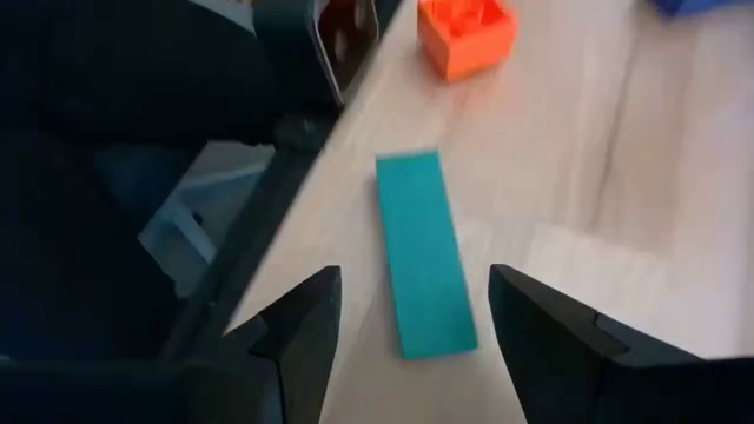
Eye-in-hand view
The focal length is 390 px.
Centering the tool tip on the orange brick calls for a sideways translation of 26 mm right.
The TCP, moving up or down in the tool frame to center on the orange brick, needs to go 70 mm up.
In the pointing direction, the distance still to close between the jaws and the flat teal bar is 21 mm.
